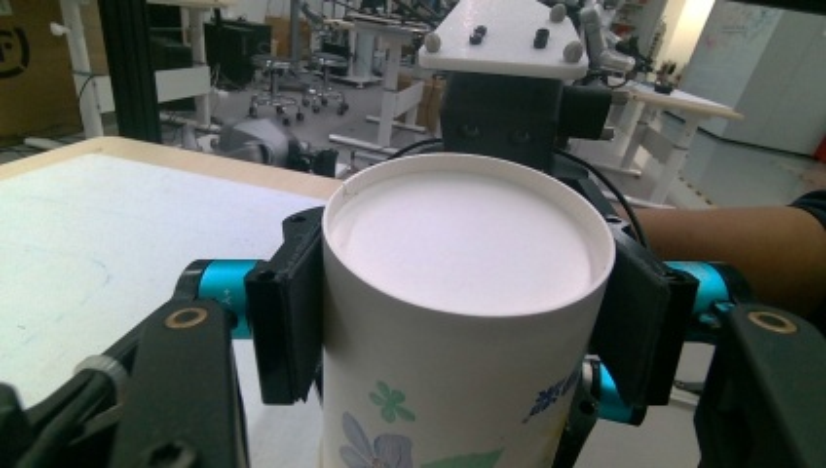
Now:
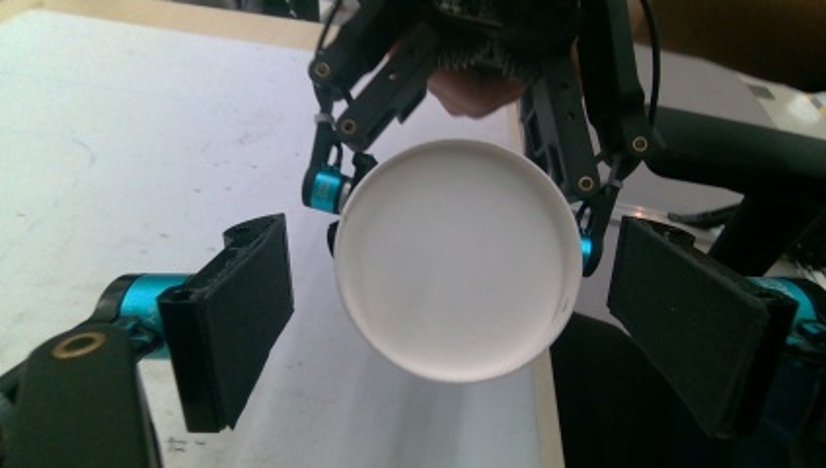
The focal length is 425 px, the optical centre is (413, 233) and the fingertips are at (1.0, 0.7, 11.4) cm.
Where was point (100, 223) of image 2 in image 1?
[97, 341]
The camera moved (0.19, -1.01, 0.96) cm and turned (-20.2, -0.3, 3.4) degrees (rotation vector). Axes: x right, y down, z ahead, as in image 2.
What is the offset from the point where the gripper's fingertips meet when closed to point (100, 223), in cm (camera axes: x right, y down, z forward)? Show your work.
Same point in image 1: (97, 341)
Lens distortion: small, but the point shifts too little to triangulate reliably
Depth ≈ 26.0 cm
Right of the camera ≈ -19.4 cm
Down from the camera ≈ -0.6 cm
From the fingertips = (right, down, depth) − fingertips = (-19.4, -0.6, 26.0) − (1.0, 0.7, 11.4) = (-20.4, -1.3, 14.6) cm
Between the fingers? no
